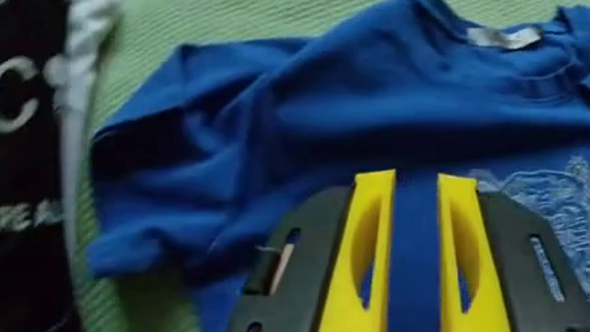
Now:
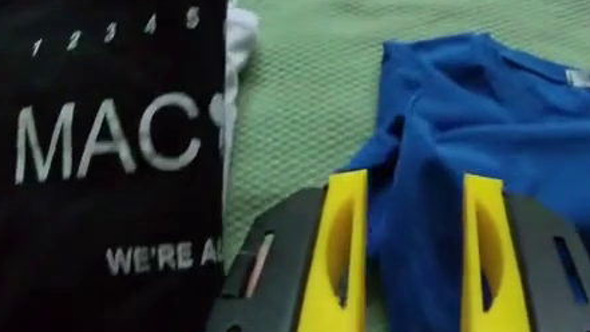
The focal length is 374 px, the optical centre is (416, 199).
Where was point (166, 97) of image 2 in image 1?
[9, 62]
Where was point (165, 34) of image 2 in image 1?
[15, 4]
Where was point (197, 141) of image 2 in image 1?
[34, 102]
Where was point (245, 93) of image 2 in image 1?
[107, 59]
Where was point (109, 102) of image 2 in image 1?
out of view
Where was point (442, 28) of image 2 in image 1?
out of view
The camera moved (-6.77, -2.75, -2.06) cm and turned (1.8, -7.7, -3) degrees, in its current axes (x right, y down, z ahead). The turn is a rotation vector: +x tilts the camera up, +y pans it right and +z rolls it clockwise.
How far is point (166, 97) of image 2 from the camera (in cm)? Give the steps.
Match in image 1: (9, 62)
Lens distortion: too large to triangulate
Estimated depth ≈ 17.7 cm
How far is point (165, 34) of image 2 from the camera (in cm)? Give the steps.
Match in image 1: (15, 4)
Lens distortion: too large to triangulate
Estimated depth ≈ 17.7 cm
